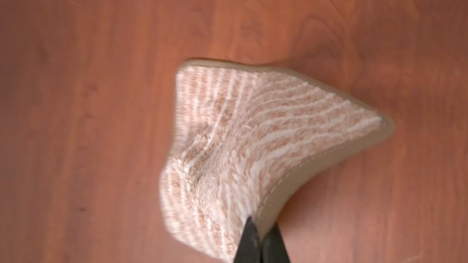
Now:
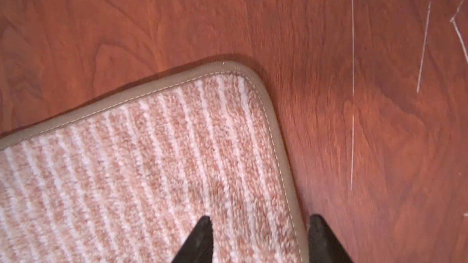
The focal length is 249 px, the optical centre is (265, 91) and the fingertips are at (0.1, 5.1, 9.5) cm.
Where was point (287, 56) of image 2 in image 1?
[441, 54]
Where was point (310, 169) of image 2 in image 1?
[440, 136]
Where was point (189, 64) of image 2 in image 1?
[368, 44]
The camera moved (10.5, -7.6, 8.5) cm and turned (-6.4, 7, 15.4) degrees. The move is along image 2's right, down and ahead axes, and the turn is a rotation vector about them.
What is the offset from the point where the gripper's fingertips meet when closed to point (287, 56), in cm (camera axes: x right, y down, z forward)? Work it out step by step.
Same point in image 1: (441, 54)
Lens distortion: small
Without the rotation = (441, 54) rotated by (6.4, -7, -15.4) degrees = (385, -11)
Shift in x = 385 - 287 = 98 px
Pixels from centre = 385 - 265 = 120 px
Depth = (focal length * move right - pixels from centre * move ahead) / shift = (249 * 10.5 - 120 * 8.5) / 98 = (2614.5 - 1020) / 98 = 1594.5 / 98 = 16.3 cm
Right of the camera ~ 1.4 cm
Down from the camera ~ -2.1 cm
Offset = (right, down, depth) - fingertips = (1.4, -2.1, 16.3) - (0.1, 5.1, 9.5) = (1.3, -7.2, 6.8) cm
Between the fingers? no
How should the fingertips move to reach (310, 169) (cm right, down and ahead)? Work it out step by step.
Same point in image 1: (440, 136)
Lens distortion: small
Without the rotation = (440, 136) rotated by (6.4, -7, -15.4) degrees = (399, 65)
Shift in y = 65 - 169 = -104 px
Pixels from centre = 65 - 91 = -26 px
Depth = (focal length * move down - pixels from centre * move ahead) / shift = (249 * (-7.6) - (-26) * 8.5) / (-104) = (-1892.4 - (-221)) / (-104) = -1671.4 / (-104) = 16.1 cm
Right of the camera ~ 2.9 cm
Down from the camera ~ 4.7 cm
Offset = (right, down, depth) - fingertips = (2.9, 4.7, 16.1) - (0.1, 5.1, 9.5) = (2.8, -0.4, 6.6) cm
Between the fingers? no
